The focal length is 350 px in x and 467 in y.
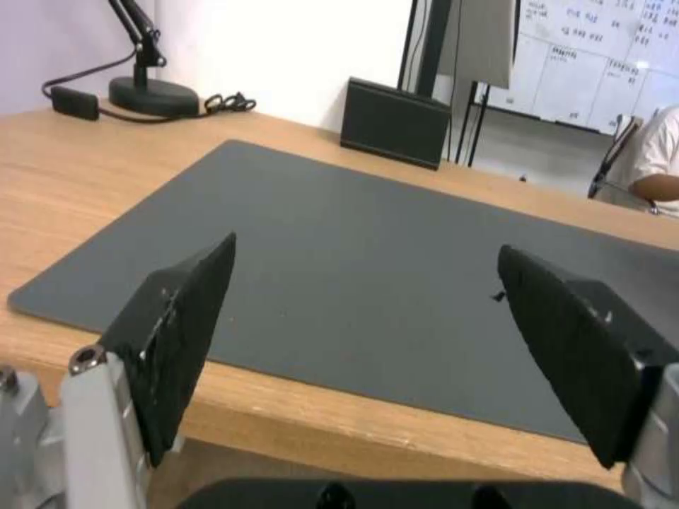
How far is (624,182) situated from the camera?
1829 millimetres

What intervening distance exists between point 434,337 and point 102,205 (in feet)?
1.048

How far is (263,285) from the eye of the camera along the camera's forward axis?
0.283 metres

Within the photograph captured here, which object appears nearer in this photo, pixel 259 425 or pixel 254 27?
pixel 259 425

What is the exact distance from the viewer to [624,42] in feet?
8.030

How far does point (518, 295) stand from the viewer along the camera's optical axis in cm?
11.9

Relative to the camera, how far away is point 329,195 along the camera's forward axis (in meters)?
0.462

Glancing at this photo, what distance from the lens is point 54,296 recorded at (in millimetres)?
221

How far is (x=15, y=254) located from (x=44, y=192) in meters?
0.095

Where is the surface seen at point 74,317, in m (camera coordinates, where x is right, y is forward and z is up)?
(-0.167, 0.212, -0.029)

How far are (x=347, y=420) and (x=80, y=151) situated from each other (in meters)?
0.410

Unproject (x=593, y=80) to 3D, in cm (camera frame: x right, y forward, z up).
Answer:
(188.2, 253.7, 98.2)

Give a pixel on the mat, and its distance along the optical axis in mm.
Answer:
[354,234], 392 mm

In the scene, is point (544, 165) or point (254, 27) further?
point (544, 165)

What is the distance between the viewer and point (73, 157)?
15.43 inches

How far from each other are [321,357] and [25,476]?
177 mm

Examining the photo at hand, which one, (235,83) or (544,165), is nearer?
(235,83)

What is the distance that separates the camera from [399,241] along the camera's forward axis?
402 mm
